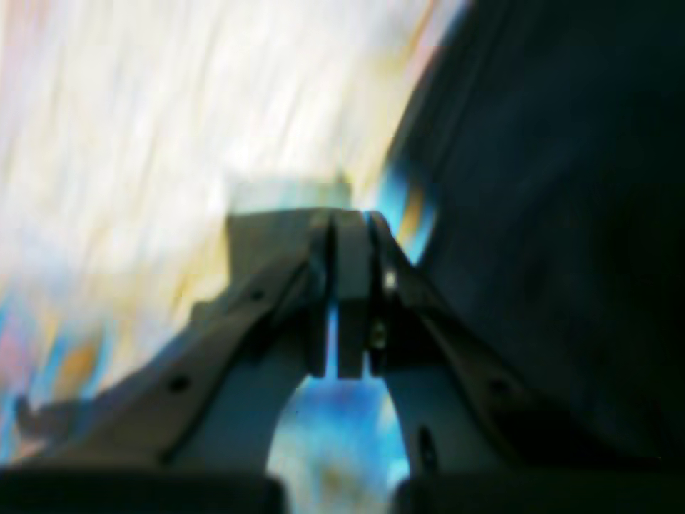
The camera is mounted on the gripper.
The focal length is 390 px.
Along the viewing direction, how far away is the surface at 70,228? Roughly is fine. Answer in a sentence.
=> Looking through the camera, the surface at 70,228 is about 10 centimeters away.
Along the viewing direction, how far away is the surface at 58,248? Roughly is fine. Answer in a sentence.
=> Looking through the camera, the surface at 58,248 is about 10 centimeters away.
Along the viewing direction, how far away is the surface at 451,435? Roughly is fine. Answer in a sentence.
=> Looking through the camera, the surface at 451,435 is about 7 centimeters away.
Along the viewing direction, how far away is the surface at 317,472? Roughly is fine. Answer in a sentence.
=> Looking through the camera, the surface at 317,472 is about 12 centimeters away.
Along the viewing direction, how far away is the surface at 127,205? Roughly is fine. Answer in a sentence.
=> Looking through the camera, the surface at 127,205 is about 10 centimeters away.
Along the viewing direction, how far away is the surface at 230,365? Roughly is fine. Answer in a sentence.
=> Looking through the camera, the surface at 230,365 is about 7 centimeters away.
